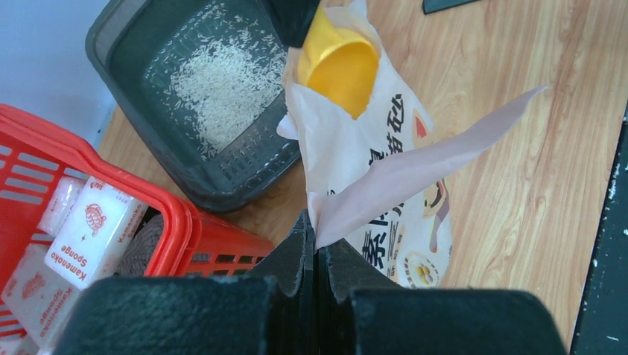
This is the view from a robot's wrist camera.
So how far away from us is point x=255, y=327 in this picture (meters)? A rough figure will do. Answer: Around 0.03 meters
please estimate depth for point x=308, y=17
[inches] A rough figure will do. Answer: Around 7 inches
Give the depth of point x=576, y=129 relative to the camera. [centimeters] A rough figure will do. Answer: Around 35 centimeters
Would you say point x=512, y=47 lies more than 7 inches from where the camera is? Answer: Yes
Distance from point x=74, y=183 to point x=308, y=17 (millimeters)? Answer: Around 372 millimeters
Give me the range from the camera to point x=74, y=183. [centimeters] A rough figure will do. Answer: Around 39 centimeters
